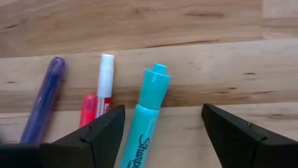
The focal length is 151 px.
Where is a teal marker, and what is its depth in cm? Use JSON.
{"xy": [148, 126], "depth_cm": 10.1}
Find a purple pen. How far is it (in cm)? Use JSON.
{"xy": [44, 100], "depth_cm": 11.1}
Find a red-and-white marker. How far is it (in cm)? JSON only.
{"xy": [103, 88], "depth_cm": 10.8}
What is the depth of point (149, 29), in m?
0.107
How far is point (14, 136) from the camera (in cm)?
12.2
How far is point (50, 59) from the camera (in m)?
0.113
